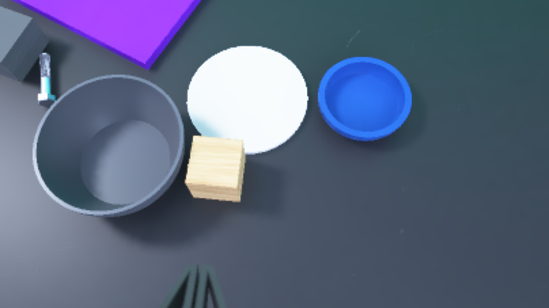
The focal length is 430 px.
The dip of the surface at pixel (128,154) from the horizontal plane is 0°.
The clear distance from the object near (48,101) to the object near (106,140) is 4 cm.
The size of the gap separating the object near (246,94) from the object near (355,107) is 1 cm.
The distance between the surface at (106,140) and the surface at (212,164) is 10 cm.
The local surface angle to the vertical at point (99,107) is 27°.
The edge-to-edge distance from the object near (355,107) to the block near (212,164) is 7 cm.
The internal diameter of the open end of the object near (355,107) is 6 cm.
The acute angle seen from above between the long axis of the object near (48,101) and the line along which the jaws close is 79°.
